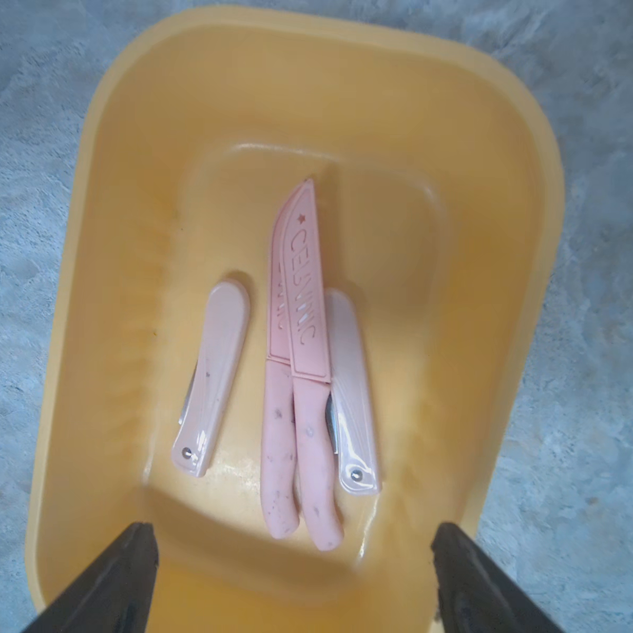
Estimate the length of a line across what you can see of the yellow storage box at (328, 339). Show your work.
True size ≈ 17.0 cm
Endpoints: (57, 297), (522, 369)
Size in pixels = √((522 − 57)² + (369 − 297)²) = 471 px
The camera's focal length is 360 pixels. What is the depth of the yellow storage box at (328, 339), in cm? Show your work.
Distance = focal length × true size ÷ size in pixels = 360 × 17.0 ÷ 471 = 13.0 cm
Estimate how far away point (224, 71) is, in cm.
13.7
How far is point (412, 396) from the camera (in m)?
0.184
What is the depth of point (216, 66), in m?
0.135
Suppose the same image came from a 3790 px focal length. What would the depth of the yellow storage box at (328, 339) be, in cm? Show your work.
Distance = focal length × true size ÷ size in pixels = 3790 × 17.0 ÷ 471 = 136.8 cm
